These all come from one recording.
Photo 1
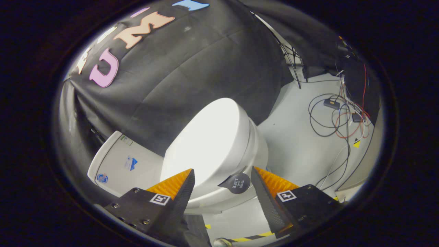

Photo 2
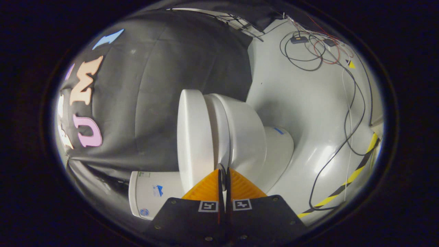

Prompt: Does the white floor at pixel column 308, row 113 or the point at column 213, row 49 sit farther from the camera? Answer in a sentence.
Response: The point at column 213, row 49 is further.

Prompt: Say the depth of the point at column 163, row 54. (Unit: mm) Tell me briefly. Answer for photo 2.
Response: 399 mm.

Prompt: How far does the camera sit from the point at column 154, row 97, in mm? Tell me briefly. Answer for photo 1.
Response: Roughly 558 mm.

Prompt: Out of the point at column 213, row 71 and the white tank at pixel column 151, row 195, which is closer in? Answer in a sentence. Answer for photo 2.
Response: The white tank at pixel column 151, row 195 is closer.

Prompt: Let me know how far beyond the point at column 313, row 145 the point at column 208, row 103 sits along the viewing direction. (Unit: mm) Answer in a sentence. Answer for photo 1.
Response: The point at column 208, row 103 sits 259 mm further back.

